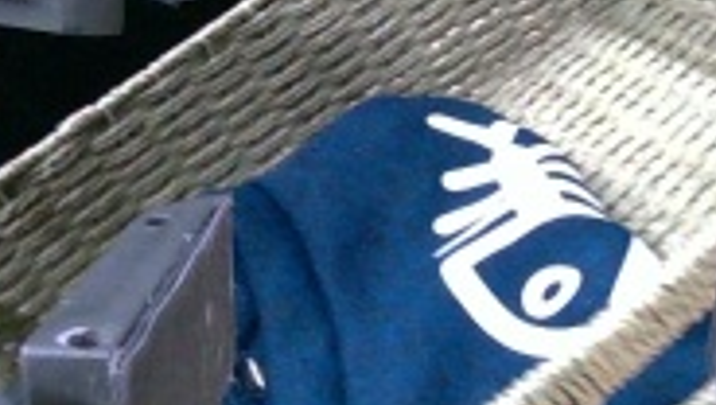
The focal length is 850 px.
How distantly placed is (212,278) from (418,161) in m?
0.257

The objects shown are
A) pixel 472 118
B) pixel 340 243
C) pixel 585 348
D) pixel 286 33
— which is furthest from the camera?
pixel 286 33

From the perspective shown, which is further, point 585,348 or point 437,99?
point 437,99

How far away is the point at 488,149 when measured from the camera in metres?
0.347

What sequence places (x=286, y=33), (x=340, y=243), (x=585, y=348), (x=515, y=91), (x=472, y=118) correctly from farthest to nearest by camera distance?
1. (x=515, y=91)
2. (x=286, y=33)
3. (x=472, y=118)
4. (x=340, y=243)
5. (x=585, y=348)

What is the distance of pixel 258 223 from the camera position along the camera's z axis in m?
0.333

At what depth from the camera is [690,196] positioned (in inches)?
13.50

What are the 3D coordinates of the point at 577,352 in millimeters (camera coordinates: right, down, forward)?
(47, 32, 178)

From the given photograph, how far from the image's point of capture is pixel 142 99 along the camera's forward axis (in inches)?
14.70

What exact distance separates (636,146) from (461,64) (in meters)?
0.105

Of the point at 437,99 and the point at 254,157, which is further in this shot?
the point at 254,157

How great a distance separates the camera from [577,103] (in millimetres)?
417

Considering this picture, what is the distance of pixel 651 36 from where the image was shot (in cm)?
42.6

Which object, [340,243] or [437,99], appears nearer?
[340,243]

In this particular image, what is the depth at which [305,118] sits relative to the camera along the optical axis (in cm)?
41.0

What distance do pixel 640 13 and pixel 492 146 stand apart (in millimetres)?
158

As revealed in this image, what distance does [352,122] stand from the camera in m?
0.355

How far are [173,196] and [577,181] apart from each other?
187mm

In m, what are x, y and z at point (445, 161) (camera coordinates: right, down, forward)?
(0.036, -0.017, 0.344)

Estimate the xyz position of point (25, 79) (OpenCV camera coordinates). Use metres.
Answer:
(-0.383, -0.142, 0.989)

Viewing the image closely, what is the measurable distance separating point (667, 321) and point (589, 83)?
0.261 m

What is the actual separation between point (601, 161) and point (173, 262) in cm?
32.5

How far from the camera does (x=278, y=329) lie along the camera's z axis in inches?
12.39
